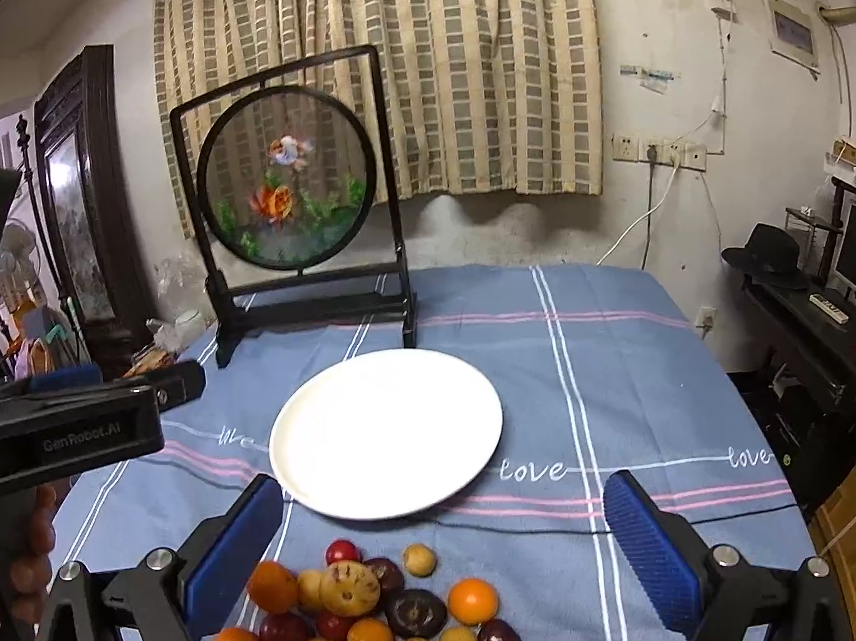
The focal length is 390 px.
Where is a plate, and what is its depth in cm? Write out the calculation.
Pixel: (385, 432)
Edges: (272, 470), (499, 399)
Size in the image = √((499 − 272)² + (470 − 399)²) = 238 px
Physical size ≈ 25.5 cm
Distance from the camera = focal length × physical size / size in the image = 390 × 25.5 / 238 = 41.8 cm
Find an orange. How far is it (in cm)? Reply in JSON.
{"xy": [472, 602], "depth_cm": 24.3}
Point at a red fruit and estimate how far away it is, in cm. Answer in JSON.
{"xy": [284, 633], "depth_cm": 22.1}
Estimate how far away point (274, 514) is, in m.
0.10
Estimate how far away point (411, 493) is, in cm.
35.9
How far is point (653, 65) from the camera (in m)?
0.77
